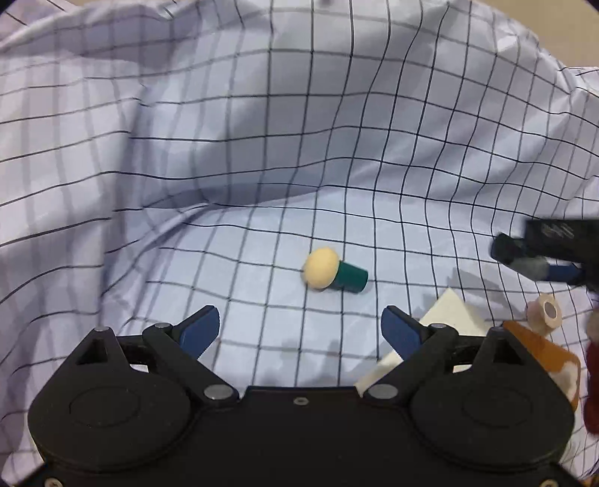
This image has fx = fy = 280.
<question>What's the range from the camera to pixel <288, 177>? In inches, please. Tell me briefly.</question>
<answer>From the lens, pixel <288, 177> is about 12.0 inches away.</answer>
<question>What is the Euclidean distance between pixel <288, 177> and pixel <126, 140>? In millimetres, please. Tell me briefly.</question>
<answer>The 3D distance between pixel <288, 177> and pixel <126, 140> comes to 180 millimetres.</answer>
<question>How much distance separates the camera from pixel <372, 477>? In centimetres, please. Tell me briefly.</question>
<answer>Looking through the camera, pixel <372, 477> is about 3.5 centimetres away.</answer>
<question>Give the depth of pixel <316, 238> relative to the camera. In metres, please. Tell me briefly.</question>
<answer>Pixel <316, 238> has a depth from the camera of 0.295 metres.</answer>
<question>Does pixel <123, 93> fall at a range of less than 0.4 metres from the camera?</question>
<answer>yes</answer>
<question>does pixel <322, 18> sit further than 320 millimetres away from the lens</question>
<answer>no</answer>
